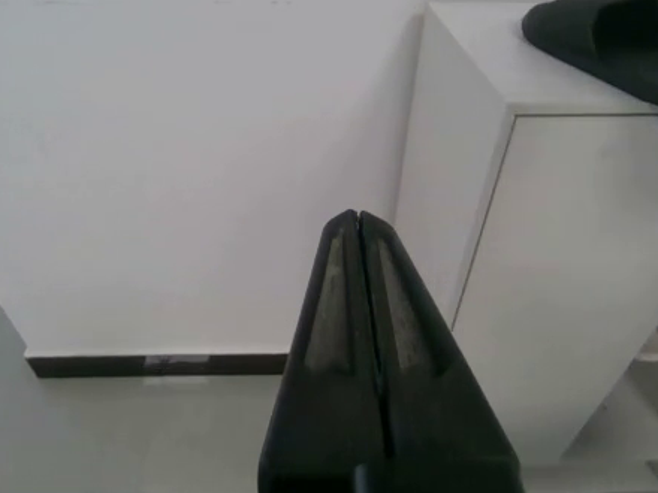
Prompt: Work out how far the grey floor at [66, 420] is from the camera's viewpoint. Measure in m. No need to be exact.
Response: 0.60 m

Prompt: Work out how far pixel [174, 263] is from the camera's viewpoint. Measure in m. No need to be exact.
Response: 0.54 m

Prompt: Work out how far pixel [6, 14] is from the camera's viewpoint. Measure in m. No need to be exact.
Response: 0.37 m

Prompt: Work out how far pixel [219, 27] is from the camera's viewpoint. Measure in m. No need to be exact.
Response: 0.38 m

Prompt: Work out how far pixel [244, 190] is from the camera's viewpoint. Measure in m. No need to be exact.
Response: 0.48 m

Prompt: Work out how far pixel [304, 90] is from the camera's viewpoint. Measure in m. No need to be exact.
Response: 0.42 m

